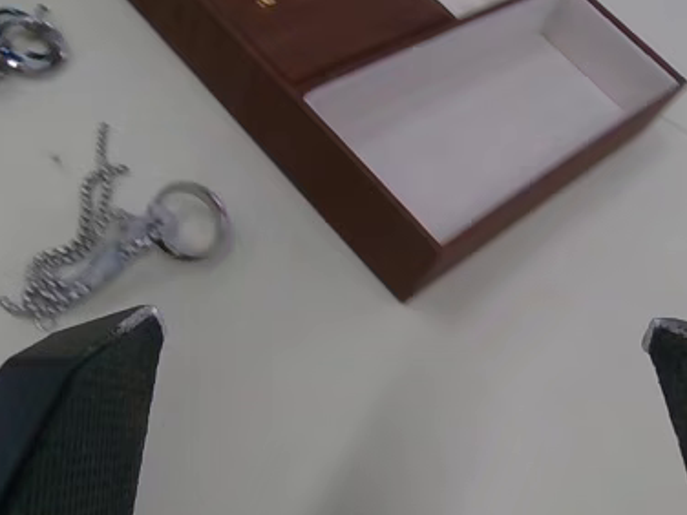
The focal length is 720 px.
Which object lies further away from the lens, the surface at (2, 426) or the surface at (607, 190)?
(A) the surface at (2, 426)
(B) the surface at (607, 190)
(B)
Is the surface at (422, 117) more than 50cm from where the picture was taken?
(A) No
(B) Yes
(A)
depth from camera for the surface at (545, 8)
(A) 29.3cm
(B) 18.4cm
(A)
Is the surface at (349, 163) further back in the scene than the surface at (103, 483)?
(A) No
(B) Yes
(B)
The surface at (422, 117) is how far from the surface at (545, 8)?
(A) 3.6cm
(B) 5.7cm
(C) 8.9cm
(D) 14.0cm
(C)
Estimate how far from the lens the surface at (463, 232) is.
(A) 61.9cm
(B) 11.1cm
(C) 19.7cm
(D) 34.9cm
(C)
